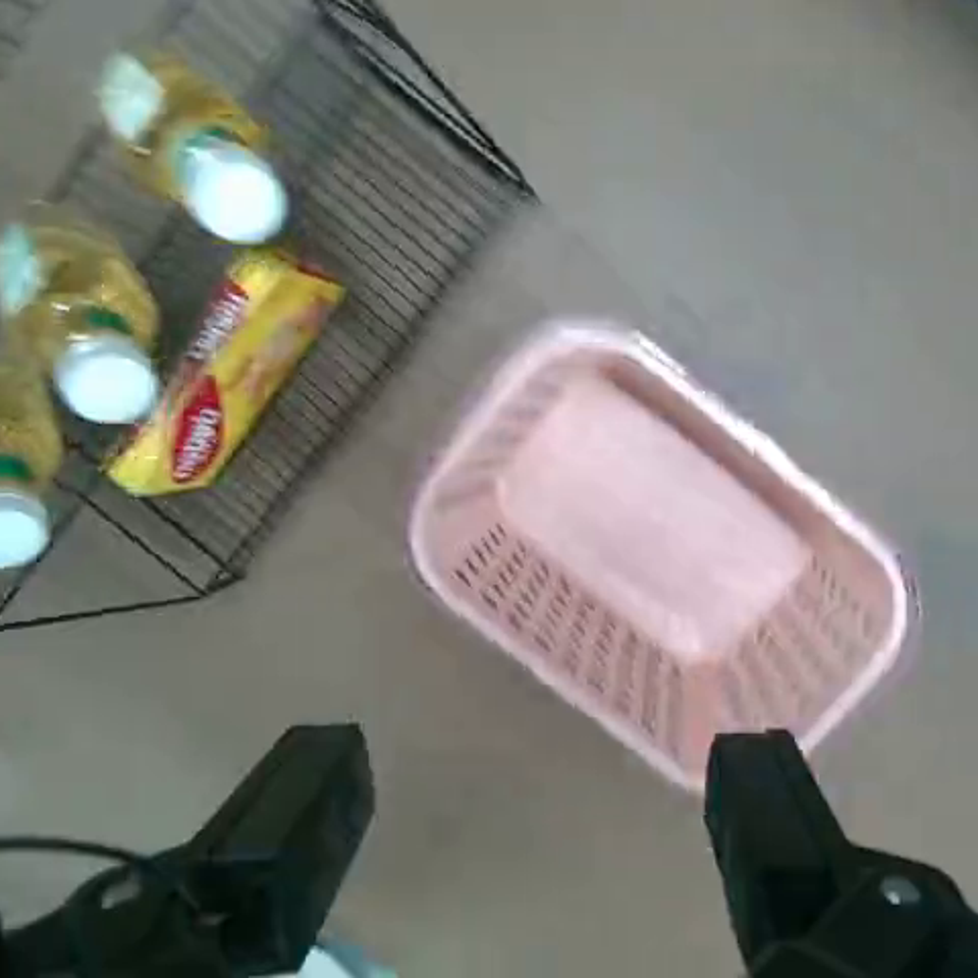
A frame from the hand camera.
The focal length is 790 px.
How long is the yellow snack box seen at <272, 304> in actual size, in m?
Maybe 0.202 m.

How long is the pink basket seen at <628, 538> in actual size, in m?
Maybe 0.285 m.

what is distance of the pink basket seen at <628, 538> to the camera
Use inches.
It's roughly 24.9 in from the lens.

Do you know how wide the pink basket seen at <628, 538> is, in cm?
I'd say 19.9 cm.

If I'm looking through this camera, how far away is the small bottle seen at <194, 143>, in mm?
Around 366 mm.

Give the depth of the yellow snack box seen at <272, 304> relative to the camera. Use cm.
Looks like 54.3 cm.

